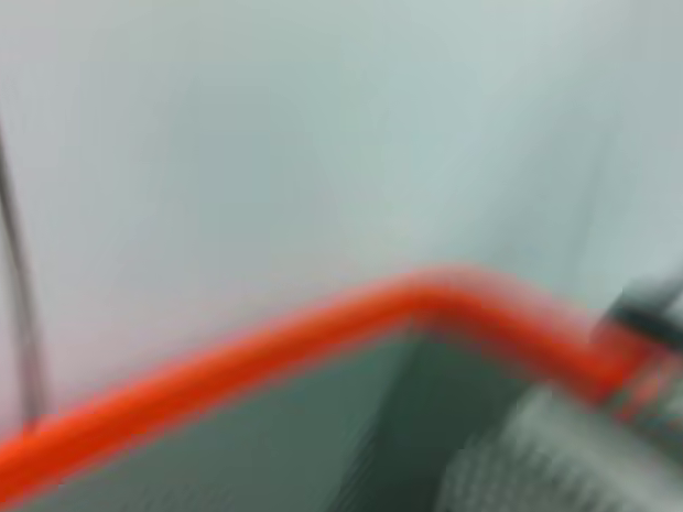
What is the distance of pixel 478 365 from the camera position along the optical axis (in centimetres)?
37.4

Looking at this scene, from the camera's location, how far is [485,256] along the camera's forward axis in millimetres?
450

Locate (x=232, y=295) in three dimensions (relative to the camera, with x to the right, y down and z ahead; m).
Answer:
(-0.052, 0.019, 0.321)

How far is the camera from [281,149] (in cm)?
29.9

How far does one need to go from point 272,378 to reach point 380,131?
0.435 feet

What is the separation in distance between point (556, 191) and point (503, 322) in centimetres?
15.9

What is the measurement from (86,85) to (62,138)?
0.067 feet

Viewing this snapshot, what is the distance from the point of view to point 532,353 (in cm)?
34.8

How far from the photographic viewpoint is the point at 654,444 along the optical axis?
314 mm

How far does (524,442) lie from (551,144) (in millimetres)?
193

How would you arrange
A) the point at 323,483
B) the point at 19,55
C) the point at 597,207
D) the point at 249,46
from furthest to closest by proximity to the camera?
the point at 597,207 → the point at 323,483 → the point at 249,46 → the point at 19,55

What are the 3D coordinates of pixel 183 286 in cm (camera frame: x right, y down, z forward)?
(-7.1, 1.4, 30.0)

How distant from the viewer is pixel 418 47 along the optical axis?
32.3 centimetres

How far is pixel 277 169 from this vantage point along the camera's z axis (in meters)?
0.303

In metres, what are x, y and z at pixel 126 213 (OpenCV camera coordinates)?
(-0.085, -0.017, 0.265)

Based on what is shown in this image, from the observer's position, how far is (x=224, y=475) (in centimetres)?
33.0

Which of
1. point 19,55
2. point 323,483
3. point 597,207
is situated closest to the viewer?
point 19,55

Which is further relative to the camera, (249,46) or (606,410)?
(606,410)

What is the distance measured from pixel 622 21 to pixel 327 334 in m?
0.279

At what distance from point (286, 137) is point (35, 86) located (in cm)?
10.7

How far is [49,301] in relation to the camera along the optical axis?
262mm

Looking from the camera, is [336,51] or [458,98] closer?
[336,51]

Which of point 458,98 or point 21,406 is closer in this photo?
point 21,406
